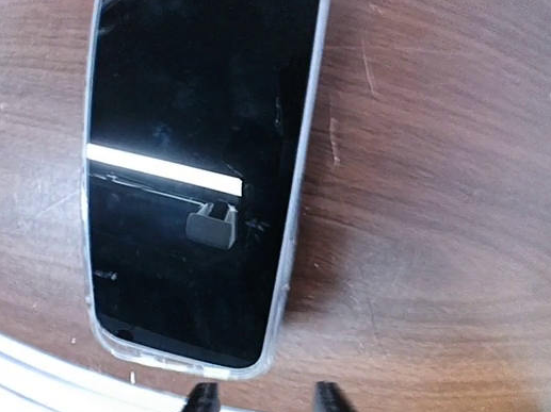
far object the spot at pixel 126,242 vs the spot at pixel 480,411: the spot at pixel 480,411
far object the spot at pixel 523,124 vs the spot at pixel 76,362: the spot at pixel 76,362
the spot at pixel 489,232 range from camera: 13cm
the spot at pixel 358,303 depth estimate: 14cm
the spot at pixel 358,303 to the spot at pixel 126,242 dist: 9cm
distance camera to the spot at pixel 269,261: 12cm
